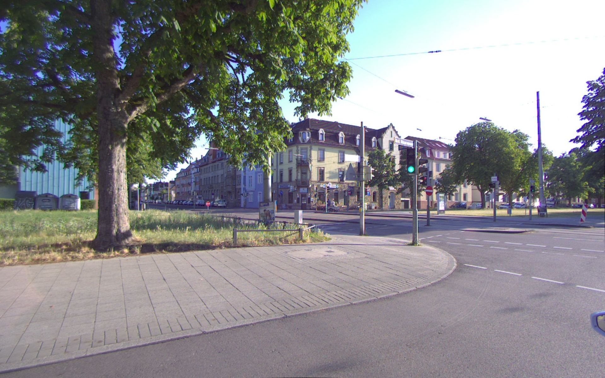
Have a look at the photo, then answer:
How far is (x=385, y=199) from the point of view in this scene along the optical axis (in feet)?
212

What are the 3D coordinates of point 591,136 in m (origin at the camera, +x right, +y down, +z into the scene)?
(26.60, -4.87, 28.80)

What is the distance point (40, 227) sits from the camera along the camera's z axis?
9.91 metres

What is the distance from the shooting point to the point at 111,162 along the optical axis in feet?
23.2

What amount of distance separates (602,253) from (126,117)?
43.0 ft

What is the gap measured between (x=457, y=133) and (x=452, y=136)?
7.01 ft

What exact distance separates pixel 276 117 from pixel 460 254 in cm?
642

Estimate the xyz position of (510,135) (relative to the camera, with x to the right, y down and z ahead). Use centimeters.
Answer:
(3814, -994, 5749)

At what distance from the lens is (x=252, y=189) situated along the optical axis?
2773 inches

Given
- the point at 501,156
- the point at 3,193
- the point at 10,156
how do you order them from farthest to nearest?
the point at 501,156 → the point at 3,193 → the point at 10,156

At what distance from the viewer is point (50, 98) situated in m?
10.6

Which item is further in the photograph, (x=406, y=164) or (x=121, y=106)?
(x=406, y=164)

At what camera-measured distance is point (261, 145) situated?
10.3 m

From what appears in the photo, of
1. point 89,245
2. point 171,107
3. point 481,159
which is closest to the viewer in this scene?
point 89,245

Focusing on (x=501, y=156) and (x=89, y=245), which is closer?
(x=89, y=245)

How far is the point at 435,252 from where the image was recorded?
8.20 meters

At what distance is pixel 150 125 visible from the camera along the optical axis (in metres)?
7.56

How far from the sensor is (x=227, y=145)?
11745 millimetres

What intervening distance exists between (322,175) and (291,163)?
5950 mm

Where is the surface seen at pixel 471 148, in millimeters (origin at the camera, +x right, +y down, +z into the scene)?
(34520, -8531, 64379)

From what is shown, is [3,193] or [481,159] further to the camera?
[481,159]

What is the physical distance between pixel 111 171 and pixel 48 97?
13.6 feet

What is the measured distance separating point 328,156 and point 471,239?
4644 cm
